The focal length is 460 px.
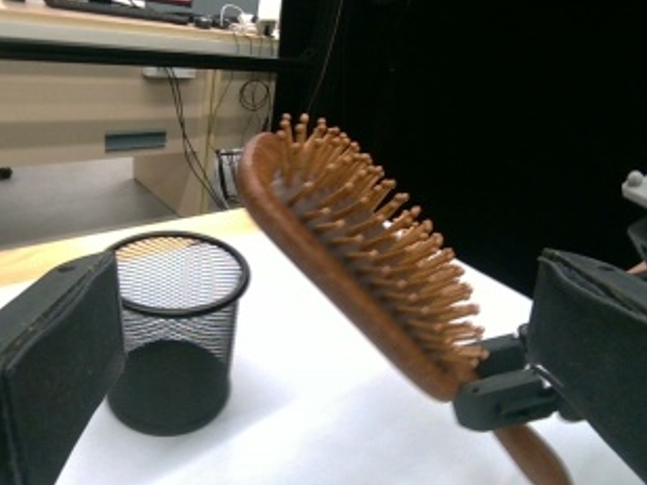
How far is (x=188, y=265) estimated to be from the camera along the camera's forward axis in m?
0.298

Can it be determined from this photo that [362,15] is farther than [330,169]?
Yes

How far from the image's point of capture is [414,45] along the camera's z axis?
139.5 centimetres

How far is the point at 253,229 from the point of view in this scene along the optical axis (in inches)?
22.22

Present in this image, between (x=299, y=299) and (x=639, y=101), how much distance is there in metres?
0.976

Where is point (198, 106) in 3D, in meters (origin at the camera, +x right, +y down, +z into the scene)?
(-0.433, -0.472, 1.537)

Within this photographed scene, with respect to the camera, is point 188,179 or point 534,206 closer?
point 534,206

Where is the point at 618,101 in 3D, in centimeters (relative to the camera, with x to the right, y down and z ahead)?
(63.7, -30.6, 105.8)

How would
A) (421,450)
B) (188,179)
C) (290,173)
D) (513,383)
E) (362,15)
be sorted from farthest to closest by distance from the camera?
(188,179)
(362,15)
(421,450)
(513,383)
(290,173)

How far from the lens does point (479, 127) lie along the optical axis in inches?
51.23

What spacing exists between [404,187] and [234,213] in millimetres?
1003

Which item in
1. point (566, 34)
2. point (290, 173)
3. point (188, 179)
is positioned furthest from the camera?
point (188, 179)

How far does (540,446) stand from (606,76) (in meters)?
1.081

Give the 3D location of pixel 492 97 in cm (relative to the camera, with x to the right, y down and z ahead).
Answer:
(44.3, -38.4, 125.7)

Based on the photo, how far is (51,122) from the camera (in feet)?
4.083

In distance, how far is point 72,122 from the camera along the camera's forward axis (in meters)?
1.287

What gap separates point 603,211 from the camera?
1.132 metres

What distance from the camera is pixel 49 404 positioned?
63mm

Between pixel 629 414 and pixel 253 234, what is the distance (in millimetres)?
475

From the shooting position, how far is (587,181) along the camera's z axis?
44.92 inches

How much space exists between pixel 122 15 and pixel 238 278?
1412 mm

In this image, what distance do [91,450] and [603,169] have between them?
1194mm

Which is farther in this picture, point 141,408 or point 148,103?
point 148,103
